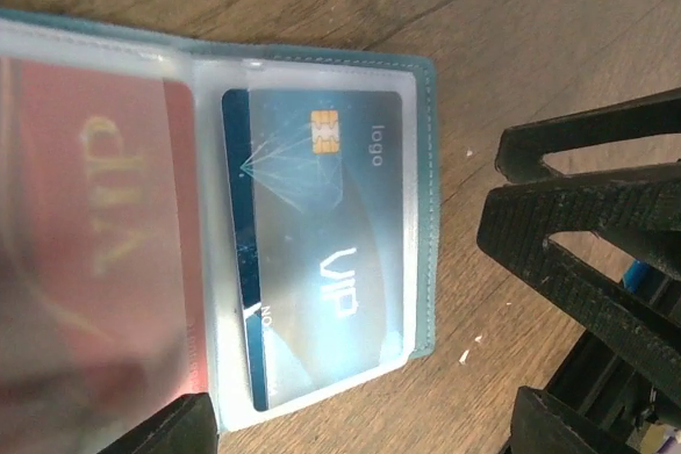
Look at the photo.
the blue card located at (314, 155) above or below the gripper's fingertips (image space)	Above.
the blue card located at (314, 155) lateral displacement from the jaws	Left: 1.3 cm.
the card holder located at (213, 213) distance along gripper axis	2.9 cm.
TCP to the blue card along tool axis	4.7 cm.
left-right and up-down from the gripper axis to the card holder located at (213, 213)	Left: 3.5 cm / up: 3.5 cm.
